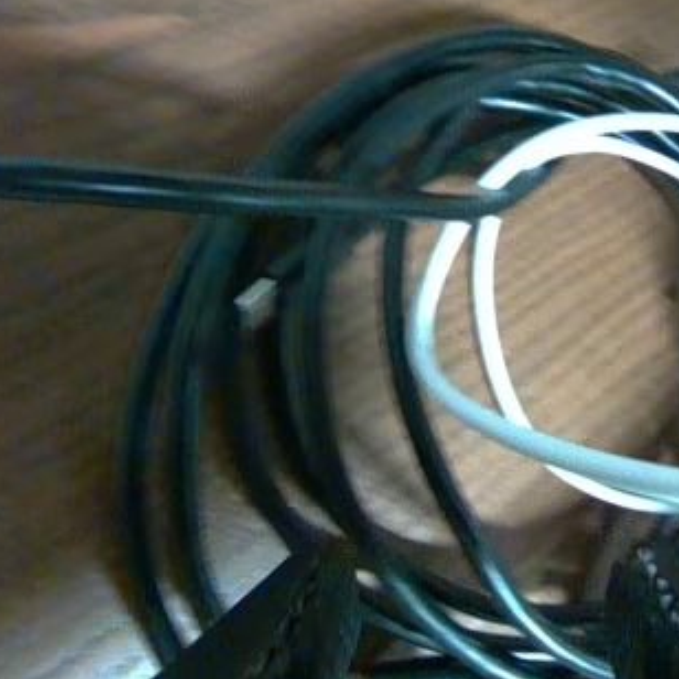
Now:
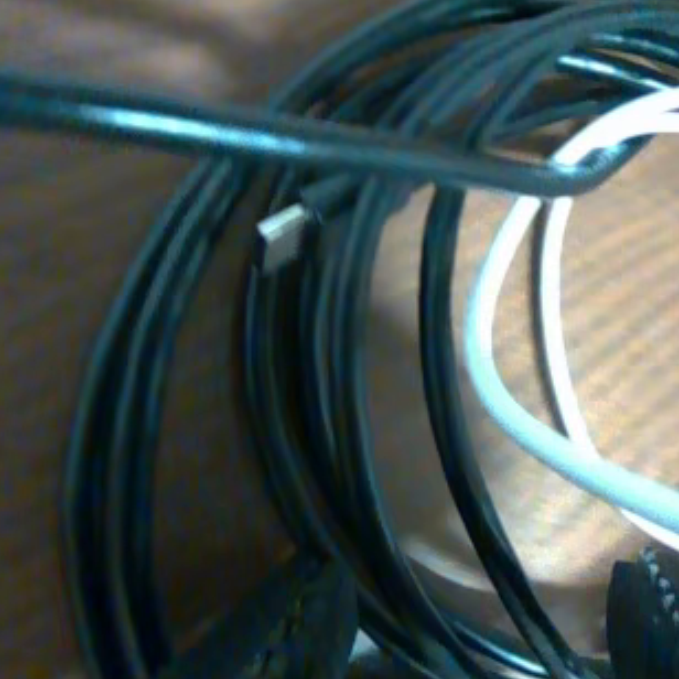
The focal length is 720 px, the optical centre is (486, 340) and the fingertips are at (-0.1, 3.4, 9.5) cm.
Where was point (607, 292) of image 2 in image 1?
[560, 295]
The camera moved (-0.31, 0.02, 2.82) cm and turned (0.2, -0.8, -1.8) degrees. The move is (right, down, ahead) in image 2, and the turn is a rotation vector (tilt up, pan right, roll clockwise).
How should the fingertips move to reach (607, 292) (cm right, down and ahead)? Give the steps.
Same point in image 1: (560, 295)
Lens distortion: small
With the camera's turn undone = (560, 295) rotated by (-0.2, 0.8, 1.8) degrees = (571, 300)
Disparity in x = 571 - 607 = -36 px
Pixels from centre = 571 - 486 = 85 px
Depth = (focal length · move right - pixels from centre · move ahead) / disparity = (720 · (-0.31) - 85 · 2.82) / (-36) = (-223.2 - 239.7) / (-36) = -462.9 / (-36) = 12.9 cm
Right of the camera = (x - centre x) · depth / focal length = (607 - 486) · 12.9 / 720 = 2.2 cm
Down from the camera = (y - centre y) · depth / focal length = (292 - 340) · 12.9 / 720 = -0.9 cm
From the fingertips = (right, down, depth) - fingertips = (2.2, -0.9, 12.9) - (-0.1, 3.4, 9.5) = (2.3, -4.3, 3.4) cm
Between the fingers? no
